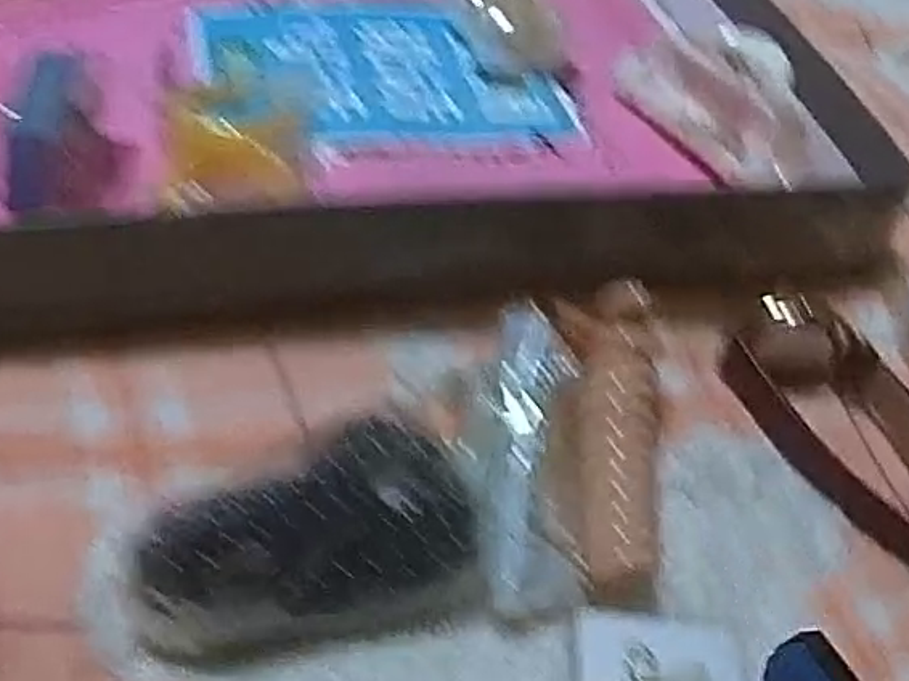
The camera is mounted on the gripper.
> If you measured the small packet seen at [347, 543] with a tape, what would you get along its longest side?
0.073 metres.
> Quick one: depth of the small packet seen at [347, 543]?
0.192 metres.
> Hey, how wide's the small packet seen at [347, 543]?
0.035 metres.
